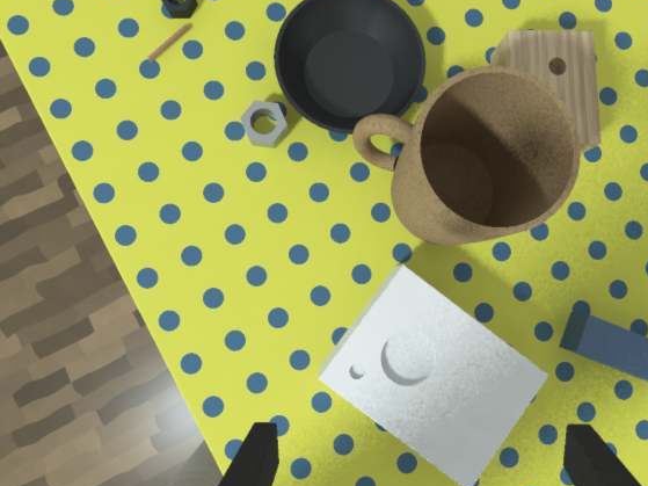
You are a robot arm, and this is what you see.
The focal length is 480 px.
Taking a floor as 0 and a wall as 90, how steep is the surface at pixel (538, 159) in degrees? 89
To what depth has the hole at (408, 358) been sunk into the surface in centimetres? 0.5
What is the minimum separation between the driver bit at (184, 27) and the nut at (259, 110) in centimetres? 6.7
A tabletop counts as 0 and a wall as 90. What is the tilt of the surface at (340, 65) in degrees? 0
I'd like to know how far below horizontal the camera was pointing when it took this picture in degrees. 85
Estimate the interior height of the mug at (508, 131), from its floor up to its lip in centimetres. 10.2
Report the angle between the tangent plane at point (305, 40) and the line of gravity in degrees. 40
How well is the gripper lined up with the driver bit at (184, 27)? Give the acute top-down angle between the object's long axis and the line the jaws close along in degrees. 45
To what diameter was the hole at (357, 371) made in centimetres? 0.9
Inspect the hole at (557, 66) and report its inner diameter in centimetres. 1.1
